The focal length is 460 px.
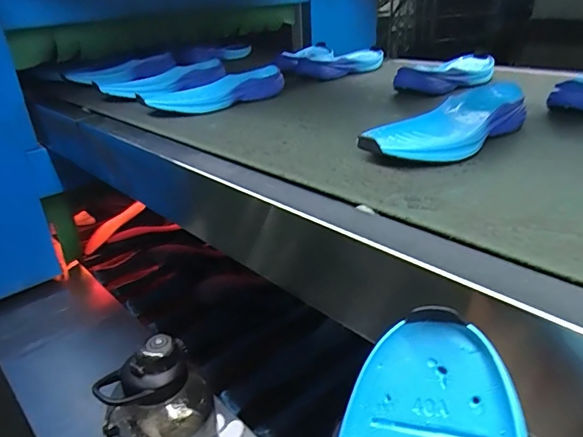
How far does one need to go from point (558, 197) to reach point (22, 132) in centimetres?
96.7

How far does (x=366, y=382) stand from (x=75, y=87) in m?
0.978

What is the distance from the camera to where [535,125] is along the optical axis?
0.635 m

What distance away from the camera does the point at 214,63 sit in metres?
1.024

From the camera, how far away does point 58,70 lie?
3.120ft

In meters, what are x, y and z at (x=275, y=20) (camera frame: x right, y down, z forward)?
(-0.048, -0.600, 1.394)

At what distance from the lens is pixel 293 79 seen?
98.2 cm

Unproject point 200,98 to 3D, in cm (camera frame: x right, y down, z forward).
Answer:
(-15.8, -20.9, 79.6)

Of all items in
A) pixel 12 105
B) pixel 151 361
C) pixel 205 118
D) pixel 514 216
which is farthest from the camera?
pixel 12 105

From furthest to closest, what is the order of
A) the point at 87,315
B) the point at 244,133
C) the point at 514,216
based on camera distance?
the point at 87,315, the point at 244,133, the point at 514,216

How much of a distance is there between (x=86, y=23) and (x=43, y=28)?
0.307ft

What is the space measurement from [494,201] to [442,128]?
0.197 metres

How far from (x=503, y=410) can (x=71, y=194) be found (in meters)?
1.007

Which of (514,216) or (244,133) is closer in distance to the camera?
(514,216)

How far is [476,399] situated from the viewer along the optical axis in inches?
9.87

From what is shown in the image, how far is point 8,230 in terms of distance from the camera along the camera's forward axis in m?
1.184

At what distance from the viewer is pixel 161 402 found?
534 mm

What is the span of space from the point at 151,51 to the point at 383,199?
0.911m

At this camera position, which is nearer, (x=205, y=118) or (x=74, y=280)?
(x=205, y=118)

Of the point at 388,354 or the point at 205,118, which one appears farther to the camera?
the point at 205,118

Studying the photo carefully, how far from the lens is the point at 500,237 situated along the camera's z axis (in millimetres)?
357

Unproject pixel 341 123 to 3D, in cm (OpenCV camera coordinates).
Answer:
(7.2, -13.7, 66.1)

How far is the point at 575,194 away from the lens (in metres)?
0.412
